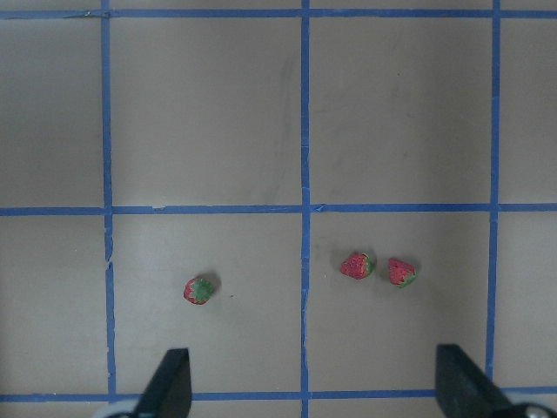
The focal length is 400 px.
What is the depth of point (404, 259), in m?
0.507
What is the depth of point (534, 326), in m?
0.512
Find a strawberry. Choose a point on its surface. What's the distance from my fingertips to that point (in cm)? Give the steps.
Where the fingertips would meet: pixel (310, 355), depth ~ 16.0 cm
Strawberry: pixel (357, 266), depth ~ 48.1 cm
Forward = object depth - fingertip depth = 48.1 - 16.0 = 32.1 cm
Right of the fingertips ~ 8.0 cm
Down from the fingertips ~ 0.8 cm
Straight-line distance = sqrt(forward**2 + right**2 + down**2) = sqrt(32.1**2 + 8.0**2 + 0.8**2) = 33.1 cm
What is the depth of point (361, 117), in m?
0.496
